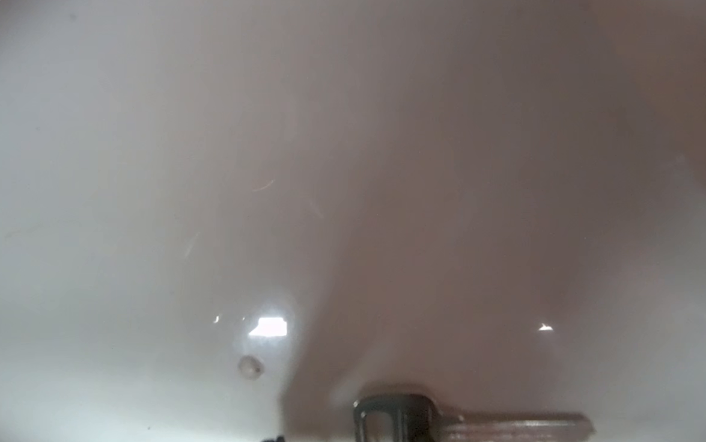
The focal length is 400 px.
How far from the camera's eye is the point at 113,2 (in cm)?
7.6

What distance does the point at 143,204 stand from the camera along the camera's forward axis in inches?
3.40

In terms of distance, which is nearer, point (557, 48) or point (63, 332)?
point (557, 48)

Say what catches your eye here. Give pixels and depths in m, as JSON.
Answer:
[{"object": "red-tagged key", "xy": [380, 430], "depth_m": 0.095}, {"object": "drawer", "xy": [53, 231], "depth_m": 0.090}]

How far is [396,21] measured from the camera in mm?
72

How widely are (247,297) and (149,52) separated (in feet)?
0.17

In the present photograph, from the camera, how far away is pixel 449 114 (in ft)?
0.25

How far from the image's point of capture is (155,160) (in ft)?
0.27

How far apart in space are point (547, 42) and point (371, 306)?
57mm

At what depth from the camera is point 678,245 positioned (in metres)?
0.08

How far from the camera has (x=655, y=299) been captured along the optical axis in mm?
81

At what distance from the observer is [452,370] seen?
90 millimetres

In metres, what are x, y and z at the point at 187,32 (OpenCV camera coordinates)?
(-0.031, -0.033, 0.076)

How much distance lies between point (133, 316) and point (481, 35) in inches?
3.67

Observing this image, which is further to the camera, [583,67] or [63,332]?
[63,332]

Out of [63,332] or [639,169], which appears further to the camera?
[63,332]

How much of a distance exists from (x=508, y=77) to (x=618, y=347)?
5.6 cm

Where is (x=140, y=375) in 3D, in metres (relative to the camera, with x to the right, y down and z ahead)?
(-0.054, 0.036, 0.099)
